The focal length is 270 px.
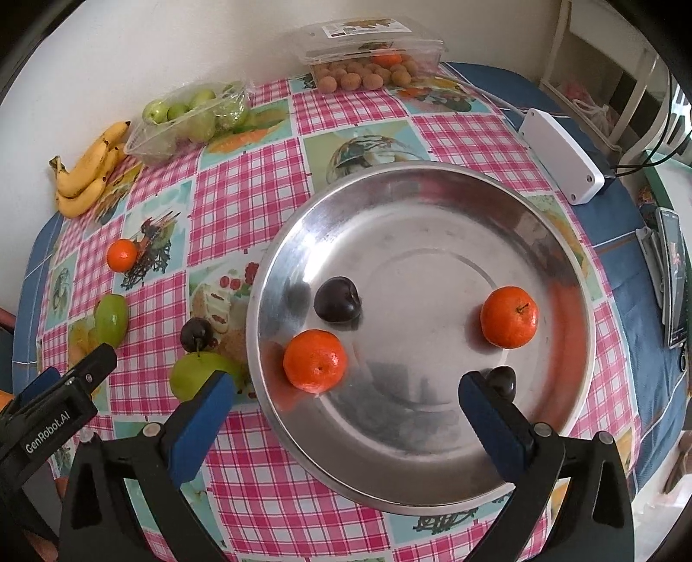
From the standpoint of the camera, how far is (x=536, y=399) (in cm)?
13.9

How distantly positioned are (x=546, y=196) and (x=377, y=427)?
25.9 centimetres

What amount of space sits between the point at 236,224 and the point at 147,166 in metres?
0.253

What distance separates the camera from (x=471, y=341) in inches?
6.44

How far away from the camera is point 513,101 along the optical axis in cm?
25.2

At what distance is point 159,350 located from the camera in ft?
0.607

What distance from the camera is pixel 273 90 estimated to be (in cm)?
29.8

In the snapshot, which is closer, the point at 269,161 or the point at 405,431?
the point at 405,431

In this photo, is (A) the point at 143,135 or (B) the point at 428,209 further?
(A) the point at 143,135

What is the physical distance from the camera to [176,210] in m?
0.233

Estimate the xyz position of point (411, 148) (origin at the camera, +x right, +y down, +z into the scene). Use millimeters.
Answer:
(64, -144, 222)

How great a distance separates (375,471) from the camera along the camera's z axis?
0.131 m

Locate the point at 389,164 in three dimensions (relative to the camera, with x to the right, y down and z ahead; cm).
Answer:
(3.3, -9.7, 17.6)

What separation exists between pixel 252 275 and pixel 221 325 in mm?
46

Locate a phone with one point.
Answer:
(673,276)

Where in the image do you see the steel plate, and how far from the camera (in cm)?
[277, 267], 16.3 cm

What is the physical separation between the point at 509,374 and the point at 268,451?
0.164 meters

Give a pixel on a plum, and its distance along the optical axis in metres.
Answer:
[337, 298], 0.160 metres

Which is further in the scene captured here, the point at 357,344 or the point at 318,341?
the point at 357,344

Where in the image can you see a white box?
(562,155)

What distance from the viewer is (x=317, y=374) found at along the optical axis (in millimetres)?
141
